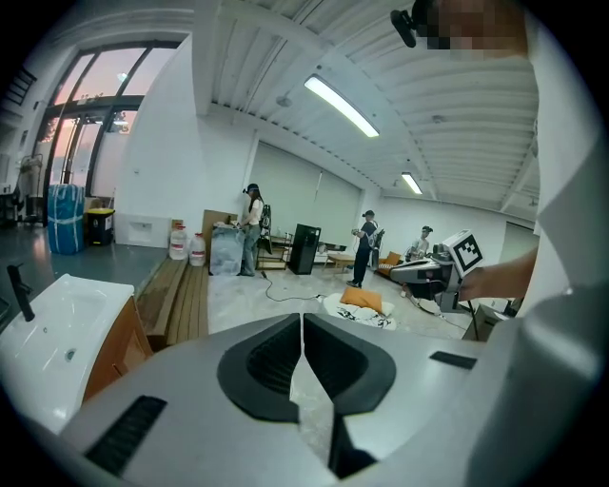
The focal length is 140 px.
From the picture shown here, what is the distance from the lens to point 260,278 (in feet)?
8.160

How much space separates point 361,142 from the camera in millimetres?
2483

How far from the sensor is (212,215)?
234.7 cm

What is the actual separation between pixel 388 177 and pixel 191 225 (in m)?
5.132

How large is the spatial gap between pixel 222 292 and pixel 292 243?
1.911 meters

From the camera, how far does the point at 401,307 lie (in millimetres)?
2369

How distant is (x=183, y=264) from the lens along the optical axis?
1.750m

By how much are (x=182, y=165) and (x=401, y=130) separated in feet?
11.938

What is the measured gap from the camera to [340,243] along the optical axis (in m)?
4.694

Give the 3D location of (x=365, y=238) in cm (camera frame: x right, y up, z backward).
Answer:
(129.6, 15.3, -279.2)

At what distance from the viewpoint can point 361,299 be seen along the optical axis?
1.745 meters

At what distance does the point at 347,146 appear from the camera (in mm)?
2827

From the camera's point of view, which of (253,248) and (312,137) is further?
(312,137)

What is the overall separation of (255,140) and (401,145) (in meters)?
2.828

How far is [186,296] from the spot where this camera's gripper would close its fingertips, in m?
1.844

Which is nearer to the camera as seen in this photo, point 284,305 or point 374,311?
point 374,311

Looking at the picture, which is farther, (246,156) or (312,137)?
(312,137)

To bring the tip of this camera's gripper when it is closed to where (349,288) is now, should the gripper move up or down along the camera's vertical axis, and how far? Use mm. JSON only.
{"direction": "down", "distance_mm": 581}

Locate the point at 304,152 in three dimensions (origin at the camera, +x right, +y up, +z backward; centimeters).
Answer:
(6.3, 221.3, -306.6)

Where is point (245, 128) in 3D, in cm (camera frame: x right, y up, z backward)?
(-110.5, 230.3, -226.6)

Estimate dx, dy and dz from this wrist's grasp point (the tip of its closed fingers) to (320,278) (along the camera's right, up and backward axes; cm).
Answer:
(39.1, -67.4, -304.2)

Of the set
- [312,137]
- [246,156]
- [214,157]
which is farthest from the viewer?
[312,137]

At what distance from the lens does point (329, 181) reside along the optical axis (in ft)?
12.643

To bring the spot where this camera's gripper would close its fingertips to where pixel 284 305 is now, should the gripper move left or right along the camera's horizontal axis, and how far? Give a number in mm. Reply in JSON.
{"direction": "left", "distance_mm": 254}

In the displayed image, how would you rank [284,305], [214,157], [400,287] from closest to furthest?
[284,305]
[214,157]
[400,287]

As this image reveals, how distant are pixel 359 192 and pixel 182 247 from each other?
510.5 centimetres

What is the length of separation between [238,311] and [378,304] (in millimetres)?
1727
